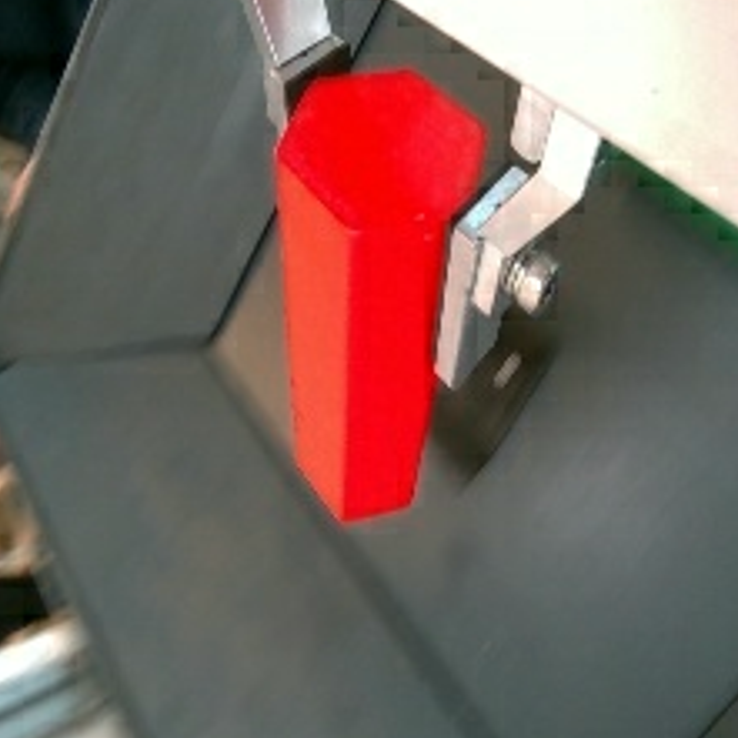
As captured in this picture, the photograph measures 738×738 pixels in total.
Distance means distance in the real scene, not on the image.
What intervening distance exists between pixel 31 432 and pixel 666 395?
57.1cm

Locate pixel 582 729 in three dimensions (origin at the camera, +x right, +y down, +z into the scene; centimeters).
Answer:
(16.5, 20.9, 40.0)

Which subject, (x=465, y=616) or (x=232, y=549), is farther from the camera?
(x=232, y=549)

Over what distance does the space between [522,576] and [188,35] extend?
0.47 m

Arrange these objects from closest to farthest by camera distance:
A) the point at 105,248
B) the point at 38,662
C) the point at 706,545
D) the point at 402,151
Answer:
the point at 402,151 < the point at 706,545 < the point at 38,662 < the point at 105,248

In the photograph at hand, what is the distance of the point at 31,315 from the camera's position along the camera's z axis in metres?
0.54

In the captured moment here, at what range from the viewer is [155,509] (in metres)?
0.49

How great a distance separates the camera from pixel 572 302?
0.42 metres

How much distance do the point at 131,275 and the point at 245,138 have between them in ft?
0.53

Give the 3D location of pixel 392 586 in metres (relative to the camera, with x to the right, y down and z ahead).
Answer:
(0.021, 0.149, 0.474)

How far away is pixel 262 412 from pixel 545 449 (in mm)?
284

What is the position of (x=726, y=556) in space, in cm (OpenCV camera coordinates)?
(25.1, 9.9, 36.6)

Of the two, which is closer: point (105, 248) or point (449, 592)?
point (449, 592)

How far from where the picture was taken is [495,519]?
0.44 metres

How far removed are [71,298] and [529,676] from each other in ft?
1.70

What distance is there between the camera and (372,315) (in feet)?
0.42

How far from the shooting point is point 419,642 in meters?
0.46

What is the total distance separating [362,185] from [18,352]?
0.57 m

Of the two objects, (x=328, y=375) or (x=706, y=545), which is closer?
(x=328, y=375)

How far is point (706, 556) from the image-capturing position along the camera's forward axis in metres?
0.37

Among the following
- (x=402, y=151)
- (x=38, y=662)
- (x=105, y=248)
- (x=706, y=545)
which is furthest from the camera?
(x=105, y=248)

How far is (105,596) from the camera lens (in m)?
0.45

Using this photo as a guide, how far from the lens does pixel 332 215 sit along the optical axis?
11.5 centimetres
